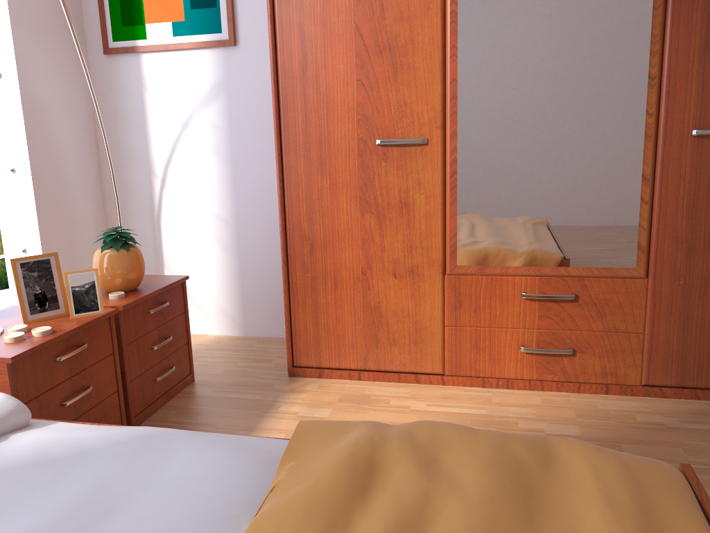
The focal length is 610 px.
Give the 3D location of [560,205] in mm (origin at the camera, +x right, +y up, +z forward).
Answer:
(697, 206, 2084)

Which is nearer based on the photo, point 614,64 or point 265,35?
point 614,64

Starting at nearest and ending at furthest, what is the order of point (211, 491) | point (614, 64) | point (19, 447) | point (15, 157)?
point (211, 491), point (19, 447), point (614, 64), point (15, 157)

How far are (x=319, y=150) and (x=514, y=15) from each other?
793 mm

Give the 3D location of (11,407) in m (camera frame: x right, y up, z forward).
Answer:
(-0.76, -0.31, 1.35)

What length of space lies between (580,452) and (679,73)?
136cm

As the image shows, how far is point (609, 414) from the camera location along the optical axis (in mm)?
2036

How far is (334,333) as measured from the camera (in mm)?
2368

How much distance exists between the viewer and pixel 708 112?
1932 mm

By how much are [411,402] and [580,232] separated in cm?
83

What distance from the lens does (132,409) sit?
2.01m

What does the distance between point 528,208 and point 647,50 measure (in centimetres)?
60

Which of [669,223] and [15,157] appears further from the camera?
[15,157]

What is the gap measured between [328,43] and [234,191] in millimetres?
937

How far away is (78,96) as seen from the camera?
2.79m

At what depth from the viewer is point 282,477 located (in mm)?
1095

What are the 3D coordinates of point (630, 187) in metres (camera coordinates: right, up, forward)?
(0.91, 0.26, 2.02)

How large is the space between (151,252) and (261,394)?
110cm

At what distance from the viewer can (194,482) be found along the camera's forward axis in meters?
1.14

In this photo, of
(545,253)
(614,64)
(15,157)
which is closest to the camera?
(614,64)

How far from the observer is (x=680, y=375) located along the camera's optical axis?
6.94ft

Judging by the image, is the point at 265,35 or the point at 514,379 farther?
the point at 265,35

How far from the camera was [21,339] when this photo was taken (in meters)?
1.62
